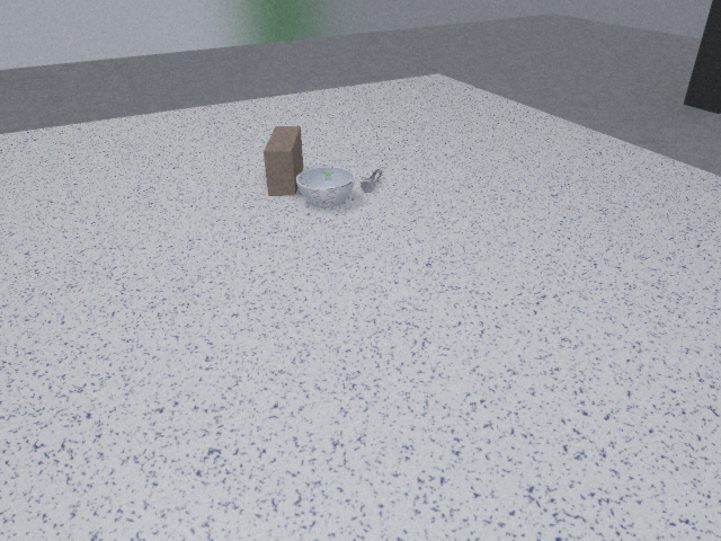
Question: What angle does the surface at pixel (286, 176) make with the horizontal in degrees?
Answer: 90

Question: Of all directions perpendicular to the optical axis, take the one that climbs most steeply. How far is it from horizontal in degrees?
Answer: 58

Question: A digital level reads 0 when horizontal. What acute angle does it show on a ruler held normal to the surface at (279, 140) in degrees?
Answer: 90

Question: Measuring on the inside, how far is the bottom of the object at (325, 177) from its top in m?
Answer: 0.017

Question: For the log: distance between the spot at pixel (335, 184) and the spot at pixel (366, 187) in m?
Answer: 0.031

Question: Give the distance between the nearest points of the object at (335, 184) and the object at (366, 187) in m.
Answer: 0.013

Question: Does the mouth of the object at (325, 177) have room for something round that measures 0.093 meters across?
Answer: No.

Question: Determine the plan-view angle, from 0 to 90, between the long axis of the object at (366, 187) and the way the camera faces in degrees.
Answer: 20

